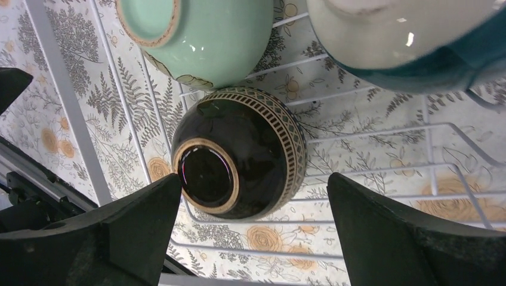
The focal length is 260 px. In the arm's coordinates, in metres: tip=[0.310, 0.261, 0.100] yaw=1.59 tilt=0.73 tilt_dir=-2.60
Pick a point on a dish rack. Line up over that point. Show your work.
Dish rack: pixel (39, 18)
Spot straight below the gripper: (262, 170)
Offset right in the picture ≈ -0.134 m
Offset up in the picture ≈ 0.094 m
Picture right, in the arm's axes = (cos(yaw), sin(yaw)) = (cos(1.59), sin(1.59)) = (-0.019, 1.000)
Picture up, in the arm's axes = (-sin(yaw), cos(yaw)) = (-1.000, -0.019)
Move = offset right · picture right + offset up · picture up = -0.134 · (-0.019, 1.000) + 0.094 · (-1.000, -0.019) = (-0.091, -0.136) m
Goal = tip + move = (0.310, 0.261) + (-0.091, -0.136) = (0.219, 0.125) m
Distance to move = √((-0.091)² + (-0.136)²) = 0.164 m
Lined up before moving (within 0.02 m)? 0.164 ≥ 0.02, so no
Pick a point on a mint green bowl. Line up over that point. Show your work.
Mint green bowl: pixel (201, 38)
Spot straight below the gripper: (262, 170)
Offset right in the picture ≈ -0.043 m
Offset up in the picture ≈ 0.081 m
Picture right, in the arm's axes = (cos(yaw), sin(yaw)) = (cos(1.59), sin(1.59)) = (-0.019, 1.000)
Picture up, in the arm's axes = (-sin(yaw), cos(yaw)) = (-1.000, -0.019)
Move = offset right · picture right + offset up · picture up = -0.043 · (-0.019, 1.000) + 0.081 · (-1.000, -0.019) = (-0.080, -0.045) m
Goal = tip + move = (0.310, 0.261) + (-0.080, -0.045) = (0.230, 0.216) m
Distance to move = √((-0.080)² + (-0.045)²) = 0.092 m
Lined up before moving (within 0.02 m)? 0.092 ≥ 0.02, so no
